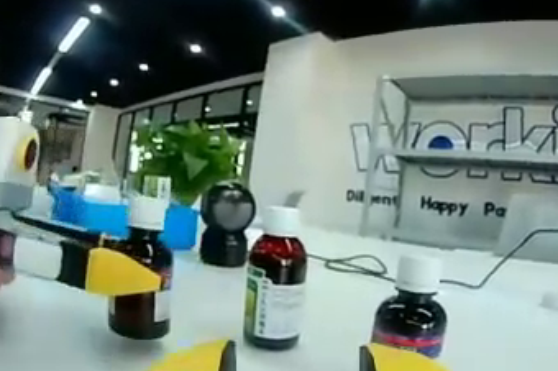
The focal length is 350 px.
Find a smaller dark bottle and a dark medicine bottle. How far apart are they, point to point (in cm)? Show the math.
Smaller dark bottle: at (411, 317), depth ≈ 18.9 cm
Dark medicine bottle: at (274, 293), depth ≈ 25.4 cm
Difference across the image ≈ 8.7 cm
Depth difference = 25.4 - 18.9 = 6.5 cm
Straight-line distance = √(difference across the image² + depth difference²) = √(8.7² + 6.5²) = 10.9 cm
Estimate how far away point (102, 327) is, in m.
0.23
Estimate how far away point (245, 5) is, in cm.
320.4
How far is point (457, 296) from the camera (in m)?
0.47
